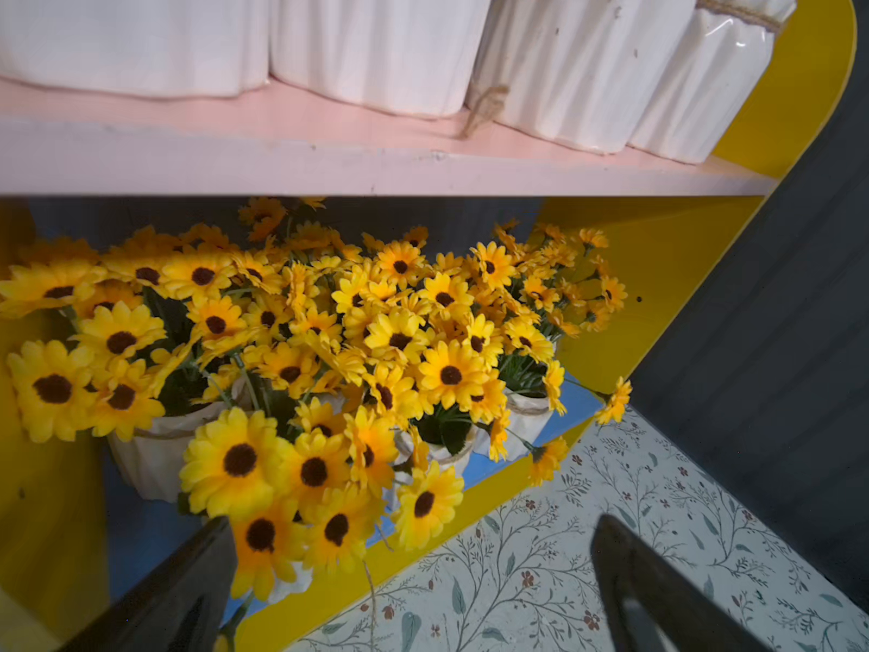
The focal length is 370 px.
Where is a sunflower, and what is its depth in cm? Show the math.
Pixel: (51, 374)
Edge pixels: (48, 342), (55, 434)
Span in pixels = √((55 − 48)² + (434 − 342)²) = 92 px
Actual span ≈ 3.5 cm
Depth = focal length × actual span / span in pixels = 370 × 3.5 / 92 = 14.1 cm
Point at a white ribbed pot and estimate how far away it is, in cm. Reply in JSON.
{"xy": [576, 55], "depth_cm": 14.6}
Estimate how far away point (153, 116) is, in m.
0.07
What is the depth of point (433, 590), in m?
0.39
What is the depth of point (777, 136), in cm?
29.9
